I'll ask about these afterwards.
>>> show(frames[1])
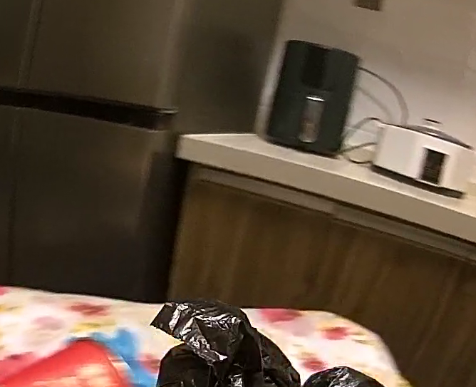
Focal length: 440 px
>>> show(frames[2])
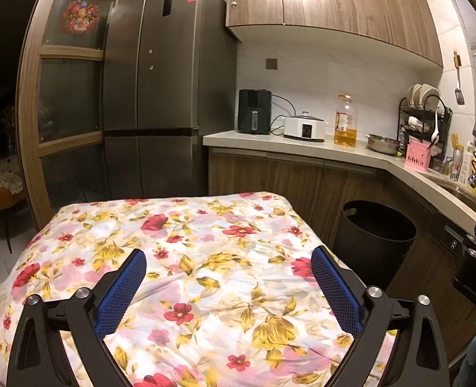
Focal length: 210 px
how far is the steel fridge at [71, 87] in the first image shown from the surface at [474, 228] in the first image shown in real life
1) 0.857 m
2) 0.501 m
1) 0.857 m
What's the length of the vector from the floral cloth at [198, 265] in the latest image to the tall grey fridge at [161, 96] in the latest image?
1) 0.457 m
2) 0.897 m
2) 0.897 m
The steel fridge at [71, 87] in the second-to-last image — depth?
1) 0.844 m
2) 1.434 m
1) 0.844 m
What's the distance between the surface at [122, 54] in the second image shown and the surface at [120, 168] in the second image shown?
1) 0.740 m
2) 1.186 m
1) 0.740 m
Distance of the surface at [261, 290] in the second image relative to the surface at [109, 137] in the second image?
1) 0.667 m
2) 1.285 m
2) 1.285 m
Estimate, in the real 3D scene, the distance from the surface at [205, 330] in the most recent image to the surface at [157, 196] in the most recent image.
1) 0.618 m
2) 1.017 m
2) 1.017 m
